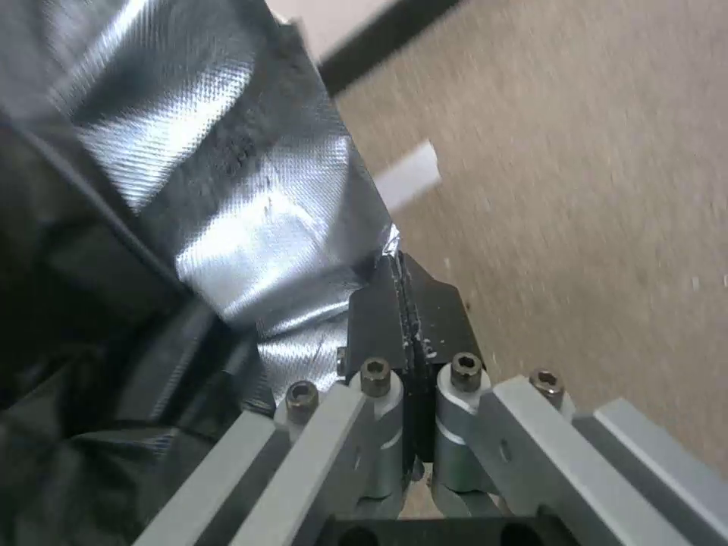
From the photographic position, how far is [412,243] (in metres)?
0.434

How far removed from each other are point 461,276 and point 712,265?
0.207 m

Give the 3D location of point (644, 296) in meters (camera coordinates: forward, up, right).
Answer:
(0.314, -0.018, 0.242)

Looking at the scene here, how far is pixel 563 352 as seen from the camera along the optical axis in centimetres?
32.9

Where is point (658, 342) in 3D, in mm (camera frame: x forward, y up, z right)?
(298, -45, 241)

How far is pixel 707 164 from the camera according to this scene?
323mm

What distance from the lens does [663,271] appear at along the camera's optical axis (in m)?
0.314

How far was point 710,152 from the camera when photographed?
1.066 ft

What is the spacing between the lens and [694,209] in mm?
317

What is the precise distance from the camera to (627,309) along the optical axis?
12.50 inches

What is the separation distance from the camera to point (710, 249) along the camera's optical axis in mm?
303
